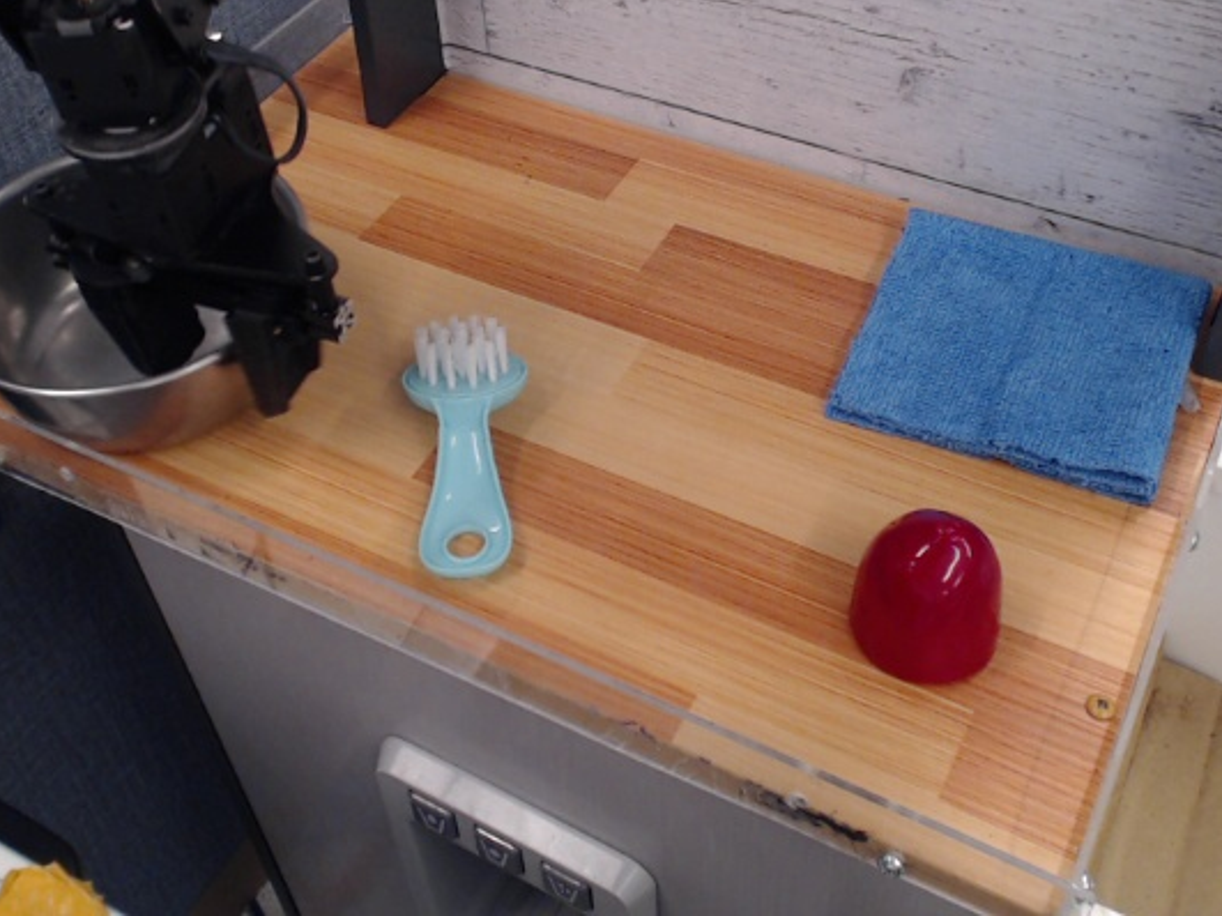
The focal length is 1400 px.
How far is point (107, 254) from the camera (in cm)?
42.1
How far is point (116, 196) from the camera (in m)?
0.387
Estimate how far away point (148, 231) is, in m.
0.394
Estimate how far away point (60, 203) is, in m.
0.415
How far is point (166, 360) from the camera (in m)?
0.457
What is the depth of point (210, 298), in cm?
42.1
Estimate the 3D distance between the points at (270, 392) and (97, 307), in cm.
5.9
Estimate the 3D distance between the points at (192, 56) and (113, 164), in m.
0.035
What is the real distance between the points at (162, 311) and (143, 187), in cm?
7.8
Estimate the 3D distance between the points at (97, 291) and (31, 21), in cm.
10.3
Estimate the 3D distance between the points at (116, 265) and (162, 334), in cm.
3.5
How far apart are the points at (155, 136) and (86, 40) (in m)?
0.031
